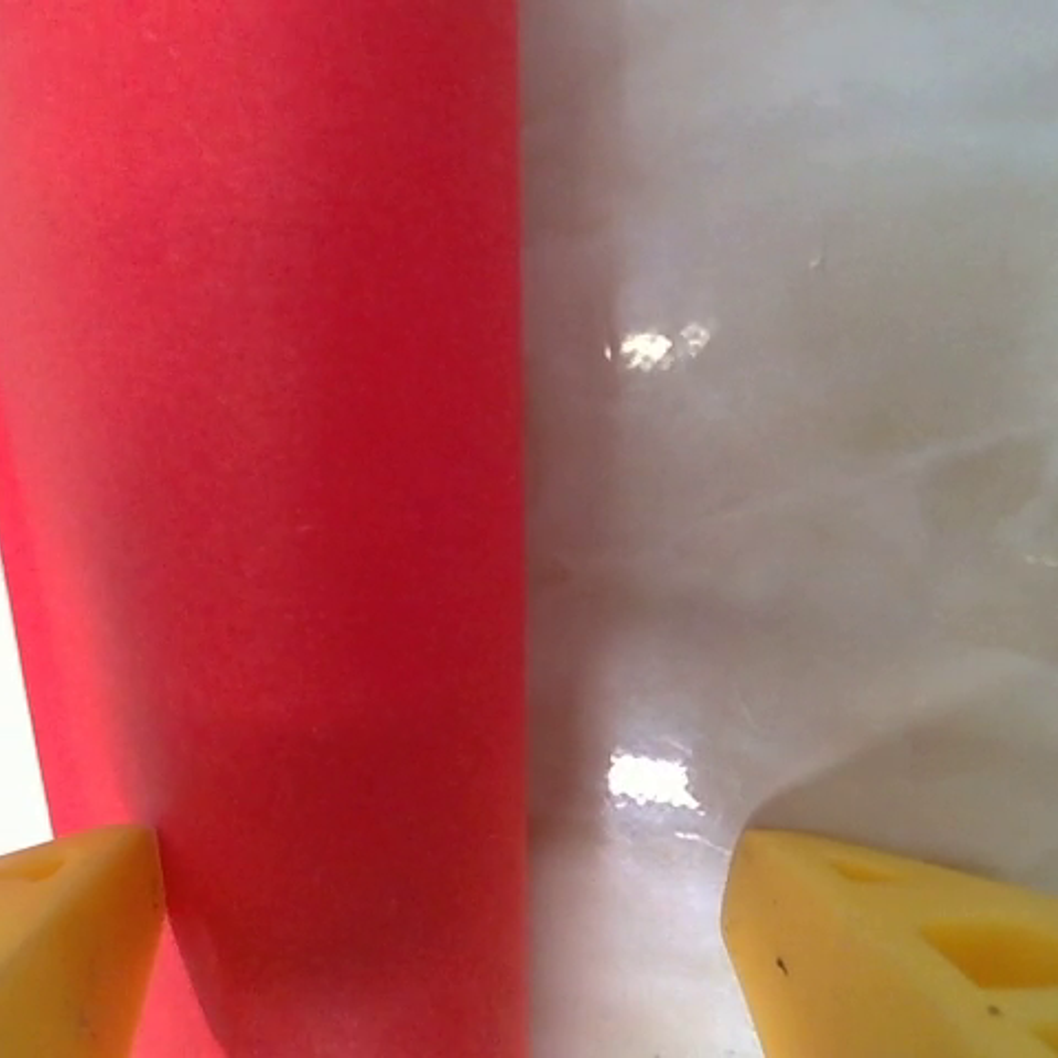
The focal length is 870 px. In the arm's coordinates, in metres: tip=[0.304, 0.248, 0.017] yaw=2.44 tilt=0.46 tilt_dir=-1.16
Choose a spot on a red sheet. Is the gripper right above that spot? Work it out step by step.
Red sheet: at (232, 219)
Spot straight below the gripper: (451, 865)
Gap right in the image: about -0.012 m
Gap up in the image: about 0.065 m
Image right, in the arm's axes = (cos(yaw), sin(yaw)) = (cos(2.44), sin(2.44)) = (-0.764, 0.645)
Image up, in the arm's axes = (-sin(yaw), cos(yaw)) = (-0.645, -0.764)
Move = gap right * image right + gap up * image up = -0.012 * (-0.764, 0.645) + 0.065 * (-0.645, -0.764) = (-0.033, -0.057) m
Goal = tip + move = (0.304, 0.248) + (-0.033, -0.057) = (0.271, 0.191) m
Distance to move = sqrt((-0.033)^2 + (-0.057)^2) = 0.066 m
Lined up (within 0.02 m)? 0.066 >= 0.02, so no
